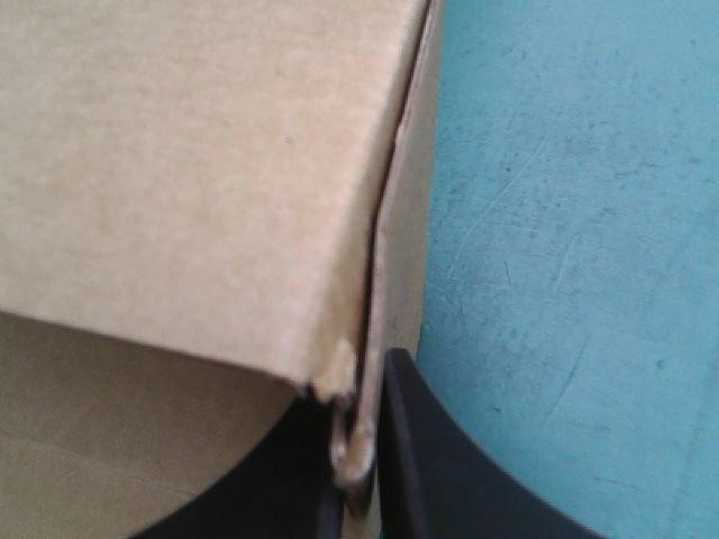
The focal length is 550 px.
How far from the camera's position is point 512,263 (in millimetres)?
274

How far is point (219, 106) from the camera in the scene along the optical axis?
0.113 metres

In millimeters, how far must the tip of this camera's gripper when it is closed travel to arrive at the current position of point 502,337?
156

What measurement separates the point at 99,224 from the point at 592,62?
0.923ft

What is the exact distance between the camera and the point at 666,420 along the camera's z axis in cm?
23.9

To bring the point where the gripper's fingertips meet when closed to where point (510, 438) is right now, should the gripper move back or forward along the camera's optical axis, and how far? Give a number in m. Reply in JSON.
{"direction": "forward", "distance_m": 0.126}

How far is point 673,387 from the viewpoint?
0.796 ft

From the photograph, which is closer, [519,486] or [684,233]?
[519,486]

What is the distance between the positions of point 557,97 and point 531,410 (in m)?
0.163

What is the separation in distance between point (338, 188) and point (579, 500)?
20.3 cm

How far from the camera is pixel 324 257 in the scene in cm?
9.5

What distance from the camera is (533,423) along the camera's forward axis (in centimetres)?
24.8

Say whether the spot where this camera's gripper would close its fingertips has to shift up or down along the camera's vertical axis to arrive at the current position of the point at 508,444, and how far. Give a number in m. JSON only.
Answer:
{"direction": "down", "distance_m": 0.057}

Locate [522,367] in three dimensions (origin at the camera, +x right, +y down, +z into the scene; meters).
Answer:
(0.076, 0.057, 0.257)

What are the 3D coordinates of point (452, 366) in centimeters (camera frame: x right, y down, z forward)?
(4.4, 5.8, 26.3)

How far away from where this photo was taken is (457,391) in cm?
25.9

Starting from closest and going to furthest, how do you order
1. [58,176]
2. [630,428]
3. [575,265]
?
1. [58,176]
2. [630,428]
3. [575,265]

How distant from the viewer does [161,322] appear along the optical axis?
0.290 feet

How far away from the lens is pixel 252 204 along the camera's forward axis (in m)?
0.101

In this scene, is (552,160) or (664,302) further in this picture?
(552,160)

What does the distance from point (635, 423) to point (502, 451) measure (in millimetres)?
57

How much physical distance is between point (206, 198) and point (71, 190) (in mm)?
25

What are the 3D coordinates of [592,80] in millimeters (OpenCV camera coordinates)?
(125, -87, 297)

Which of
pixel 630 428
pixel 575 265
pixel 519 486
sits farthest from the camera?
pixel 575 265

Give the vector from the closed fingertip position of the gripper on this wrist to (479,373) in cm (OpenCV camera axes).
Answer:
(5.5, 2.8, 13.7)

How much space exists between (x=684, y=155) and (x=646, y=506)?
163 millimetres

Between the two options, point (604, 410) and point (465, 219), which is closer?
point (604, 410)
